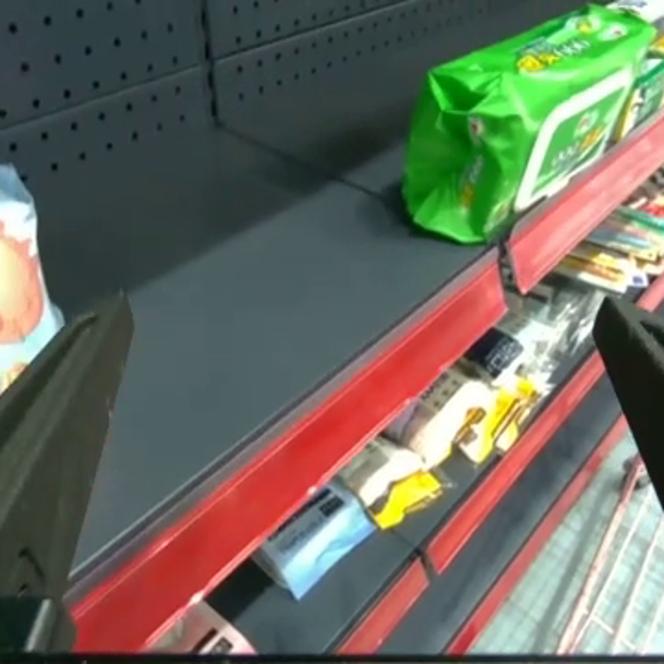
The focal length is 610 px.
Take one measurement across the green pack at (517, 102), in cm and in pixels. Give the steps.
Actual size ≈ 10.7 cm
Edge pixels: (481, 51), (570, 175)
Size in pixels = √((570 - 481)² + (175 - 51)²) = 153 px
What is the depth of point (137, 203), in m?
0.46
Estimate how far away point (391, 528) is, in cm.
71.2
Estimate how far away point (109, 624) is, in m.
0.25
